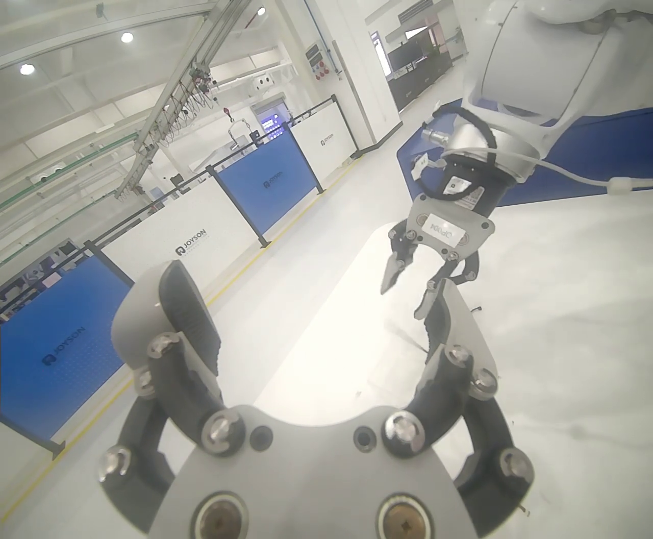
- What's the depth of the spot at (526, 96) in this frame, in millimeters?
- 166 millimeters
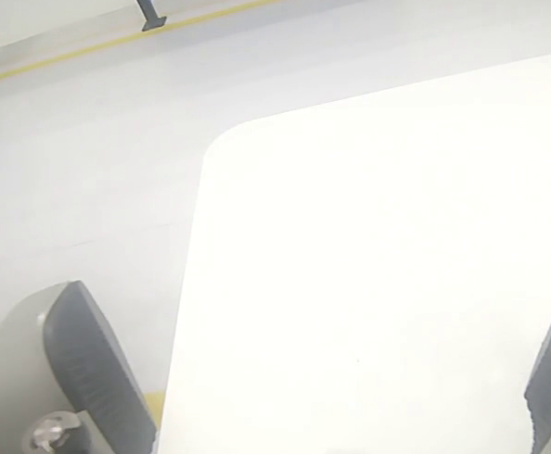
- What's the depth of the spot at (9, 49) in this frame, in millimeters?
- 3161 millimeters
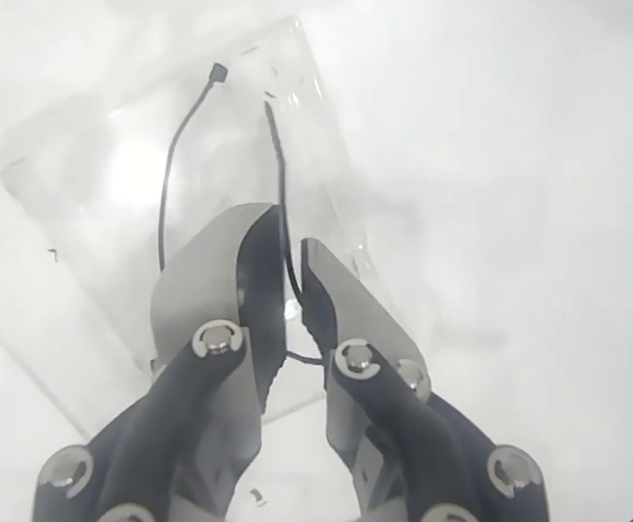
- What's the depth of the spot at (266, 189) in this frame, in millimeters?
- 143 millimeters
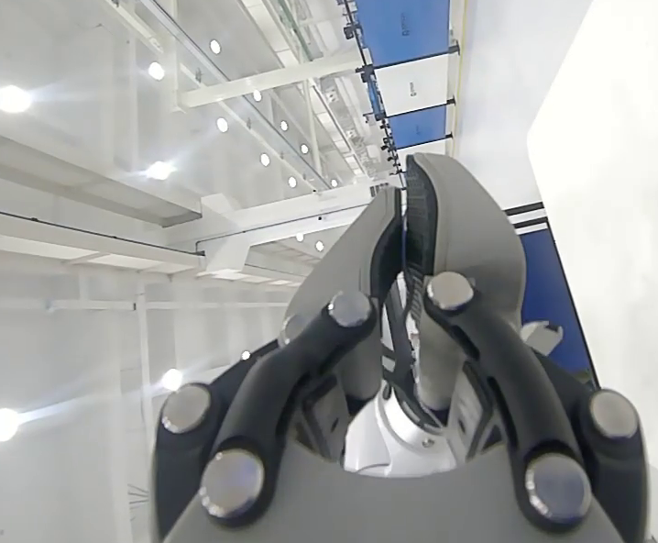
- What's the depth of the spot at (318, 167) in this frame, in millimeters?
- 7405 millimeters
